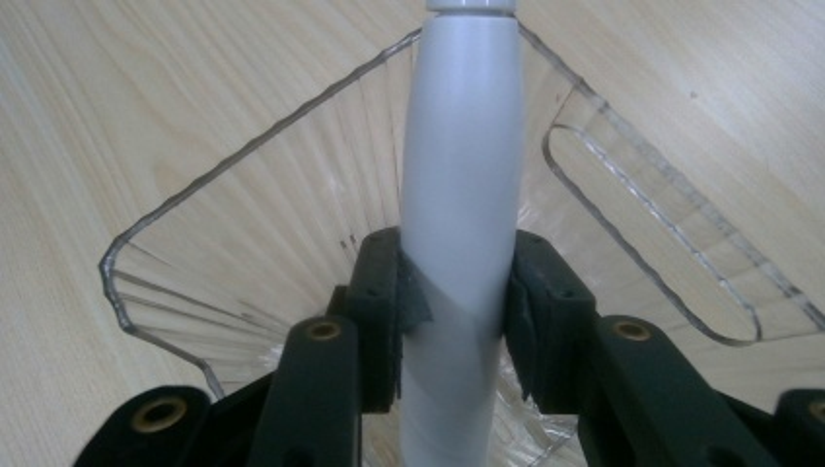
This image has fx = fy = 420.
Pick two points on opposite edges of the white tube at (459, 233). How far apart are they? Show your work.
Actual size: about 2.4 cm
Opposite edges: (402, 230), (515, 236)
Apparent size = sqrt((515 - 402)^2 + (236 - 230)^2) = 113 px
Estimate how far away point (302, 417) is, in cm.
5.2
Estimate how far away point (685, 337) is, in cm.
17.9
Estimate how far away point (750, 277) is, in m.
0.189
